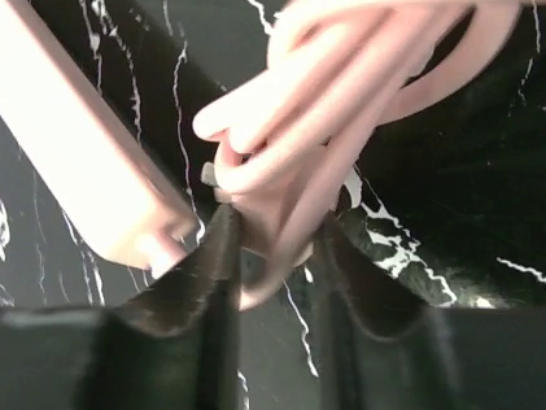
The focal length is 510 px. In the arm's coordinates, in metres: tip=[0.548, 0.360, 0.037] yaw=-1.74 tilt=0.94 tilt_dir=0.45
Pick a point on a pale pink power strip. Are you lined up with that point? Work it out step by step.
Pale pink power strip: at (119, 203)
Where the gripper would land if lowered vertically: (321, 204)
Error right in the picture ≈ -0.049 m
Error up in the picture ≈ 0.002 m
Picture right, in the arm's axes = (cos(yaw), sin(yaw)) = (cos(-1.74), sin(-1.74)) = (-0.168, -0.986)
Picture up, in the arm's axes = (-sin(yaw), cos(yaw)) = (0.986, -0.168)
Move = error right × picture right + error up × picture up = -0.049 × (-0.168, -0.986) + 0.002 × (0.986, -0.168) = (0.010, 0.048) m
Goal = tip + move = (0.548, 0.360) + (0.010, 0.048) = (0.558, 0.408) m
Distance to move = √(0.010² + 0.048²) = 0.049 m
Lined up (within 0.02 m)? 0.049 ≥ 0.02, so no
